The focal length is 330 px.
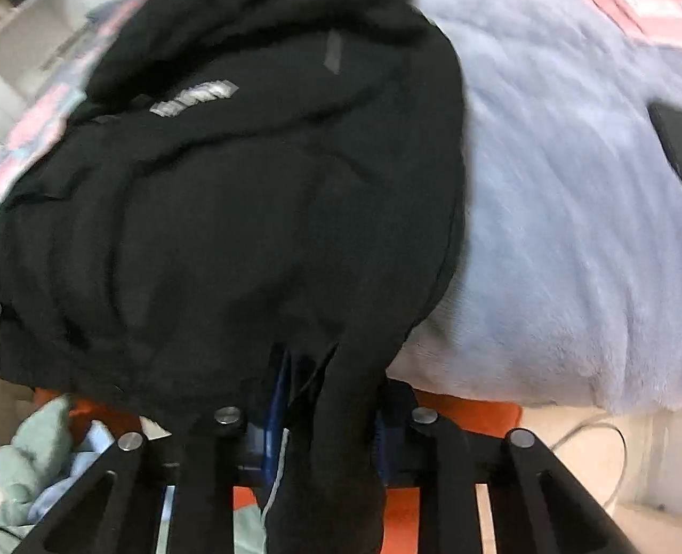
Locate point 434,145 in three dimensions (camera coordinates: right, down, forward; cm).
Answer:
(4.2, -5.8, 13.4)

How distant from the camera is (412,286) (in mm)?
107

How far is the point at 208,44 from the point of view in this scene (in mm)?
222

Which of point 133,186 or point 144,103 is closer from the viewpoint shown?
point 133,186

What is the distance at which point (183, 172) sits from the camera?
16.3 centimetres

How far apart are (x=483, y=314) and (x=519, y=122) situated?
0.110 m

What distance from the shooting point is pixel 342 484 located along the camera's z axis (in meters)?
0.092

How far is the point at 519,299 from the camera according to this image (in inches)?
5.12

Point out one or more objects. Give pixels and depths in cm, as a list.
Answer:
- lilac blanket (566,235): 12.7 cm

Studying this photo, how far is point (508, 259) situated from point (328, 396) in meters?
0.097

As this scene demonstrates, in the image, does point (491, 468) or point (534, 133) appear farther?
point (534, 133)

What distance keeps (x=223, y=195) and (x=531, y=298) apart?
0.150 meters

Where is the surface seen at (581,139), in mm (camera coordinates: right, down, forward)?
(134, -74, 135)

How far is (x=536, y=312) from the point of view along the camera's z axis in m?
0.127

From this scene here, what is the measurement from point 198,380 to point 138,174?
0.431 ft

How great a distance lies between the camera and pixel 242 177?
0.151 m

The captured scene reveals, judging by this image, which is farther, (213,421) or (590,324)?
(590,324)

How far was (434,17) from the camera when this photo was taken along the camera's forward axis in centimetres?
19.9
